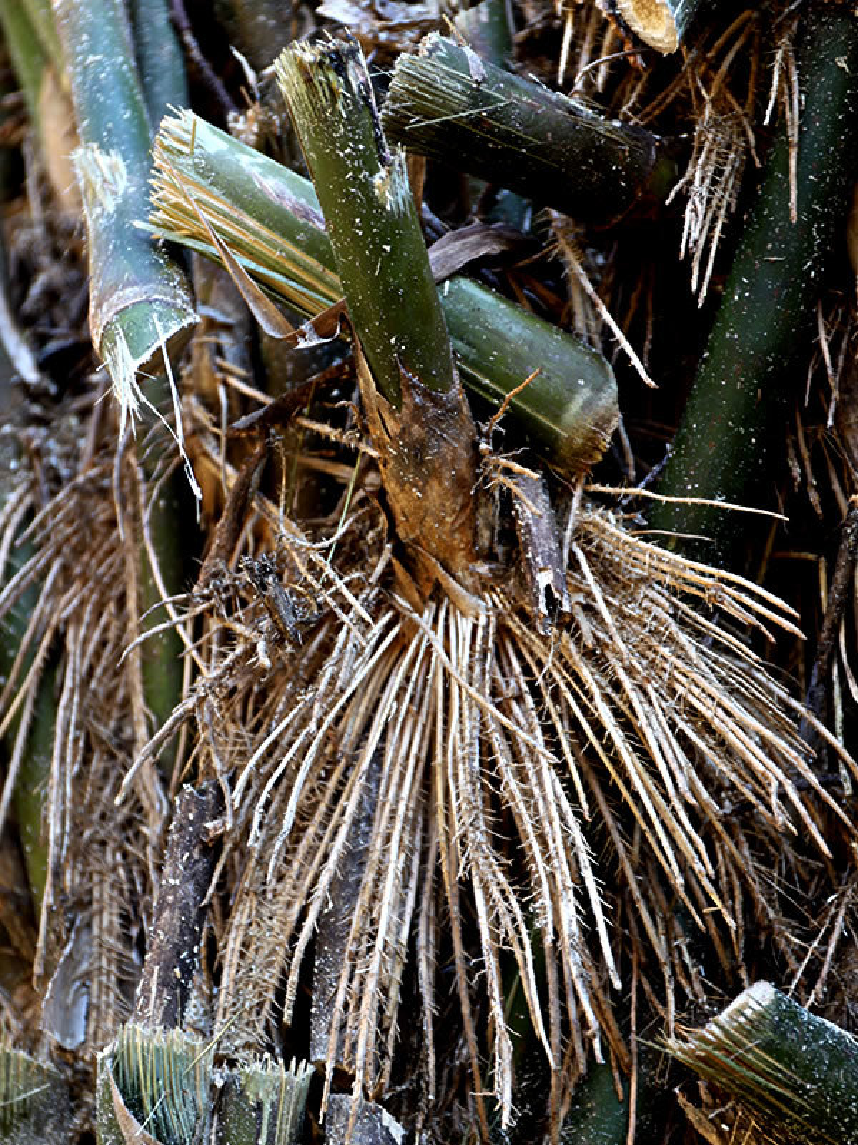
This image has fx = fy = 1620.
Please report the distance between the lens and the cut bamboo stalk near 388,307.
75 cm.
Estimate the true distance between the point at 3,525 and the cut bamboo stalk near 388,307.
39 cm.
How far is it from the point at 488,868 over to the point at 90,641?
32 cm.
please estimate depth for the point at 0,454
107 cm.
how far away is the point at 488,868 from the camera in this shot
77 cm.
